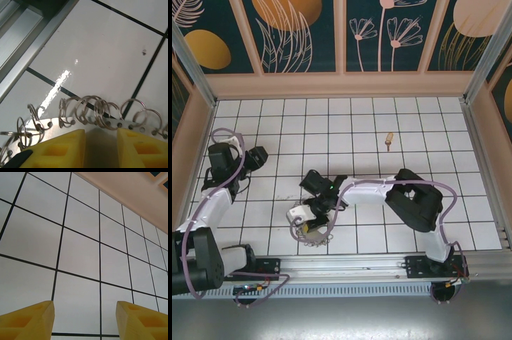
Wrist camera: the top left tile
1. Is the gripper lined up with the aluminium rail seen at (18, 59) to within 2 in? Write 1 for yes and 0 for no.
0
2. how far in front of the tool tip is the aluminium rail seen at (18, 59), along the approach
59 mm
